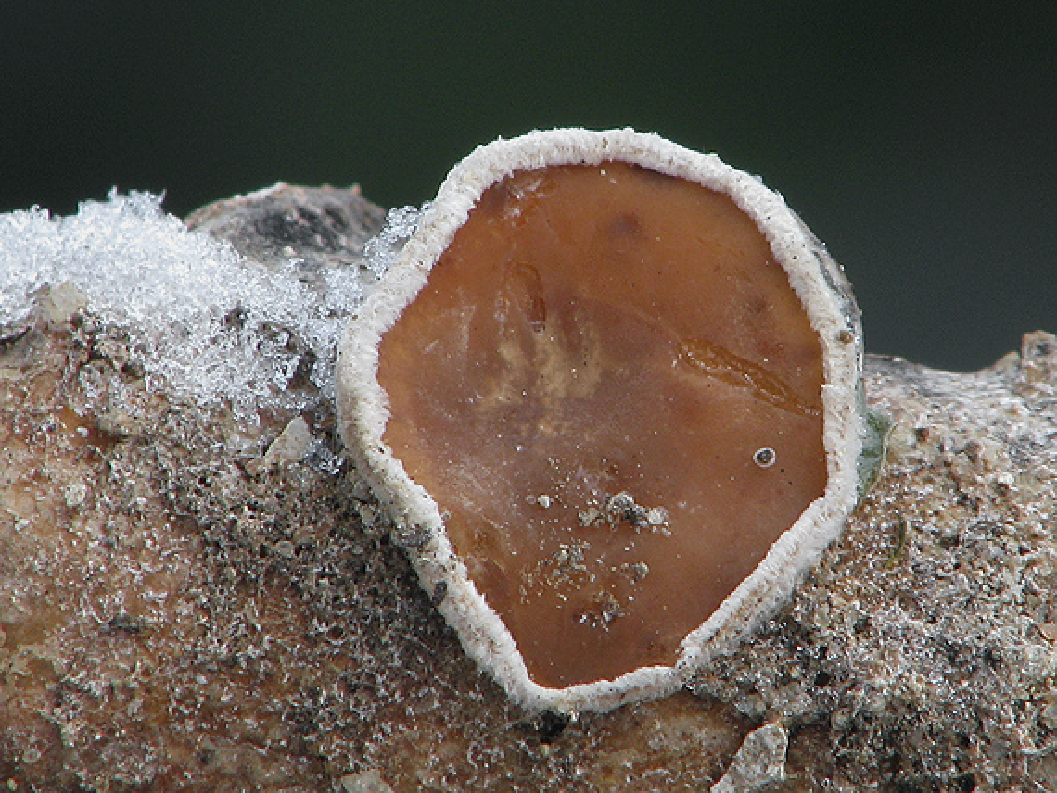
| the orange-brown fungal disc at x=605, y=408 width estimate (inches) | 0.4 |
